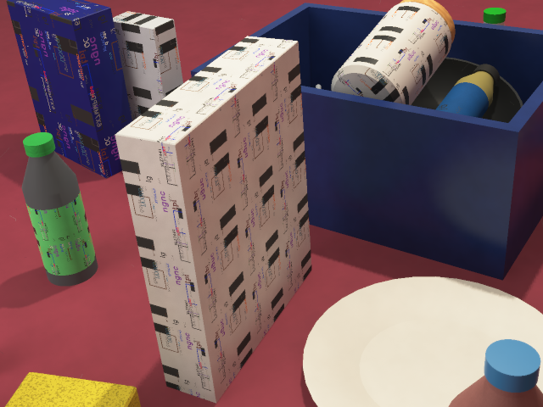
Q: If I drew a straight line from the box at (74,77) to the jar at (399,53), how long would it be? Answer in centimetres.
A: Straight line: 42.3 centimetres.
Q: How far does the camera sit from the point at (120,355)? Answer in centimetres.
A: 74.0 centimetres or so.
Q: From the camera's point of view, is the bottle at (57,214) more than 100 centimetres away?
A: no
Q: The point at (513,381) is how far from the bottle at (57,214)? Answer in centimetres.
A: The distance is about 51.4 centimetres.
